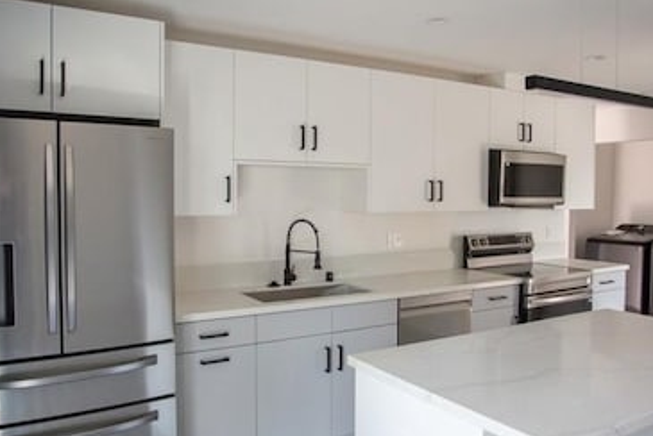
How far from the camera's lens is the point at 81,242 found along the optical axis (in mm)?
2374

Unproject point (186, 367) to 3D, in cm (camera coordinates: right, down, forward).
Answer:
(-65, 70, 284)

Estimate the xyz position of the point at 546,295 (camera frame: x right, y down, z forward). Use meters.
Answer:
(1.51, 0.53, 4.08)

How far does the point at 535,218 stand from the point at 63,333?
3.83 m

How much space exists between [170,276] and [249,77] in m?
1.22

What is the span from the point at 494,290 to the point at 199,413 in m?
1.99

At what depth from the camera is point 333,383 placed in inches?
128

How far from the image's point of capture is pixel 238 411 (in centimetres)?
299

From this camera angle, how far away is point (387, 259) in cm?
414

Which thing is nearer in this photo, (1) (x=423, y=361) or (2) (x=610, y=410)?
(2) (x=610, y=410)

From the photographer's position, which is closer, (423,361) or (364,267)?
(423,361)

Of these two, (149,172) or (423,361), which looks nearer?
(423,361)

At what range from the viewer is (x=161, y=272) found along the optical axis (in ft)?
8.36

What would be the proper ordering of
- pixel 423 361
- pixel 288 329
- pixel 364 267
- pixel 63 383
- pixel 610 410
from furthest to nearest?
pixel 364 267
pixel 288 329
pixel 63 383
pixel 423 361
pixel 610 410

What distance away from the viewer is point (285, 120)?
3.35 meters

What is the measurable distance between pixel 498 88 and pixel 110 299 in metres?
3.10

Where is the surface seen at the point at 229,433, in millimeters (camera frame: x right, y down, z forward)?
(-474, 1062, 2977)

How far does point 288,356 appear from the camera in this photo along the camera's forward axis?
3.11 meters

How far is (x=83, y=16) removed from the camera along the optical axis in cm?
265

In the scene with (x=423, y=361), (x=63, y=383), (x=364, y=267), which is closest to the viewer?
(x=423, y=361)

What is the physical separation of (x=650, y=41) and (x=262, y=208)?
2.49 meters

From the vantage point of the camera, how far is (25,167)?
2262mm

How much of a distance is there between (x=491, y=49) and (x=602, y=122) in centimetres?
310
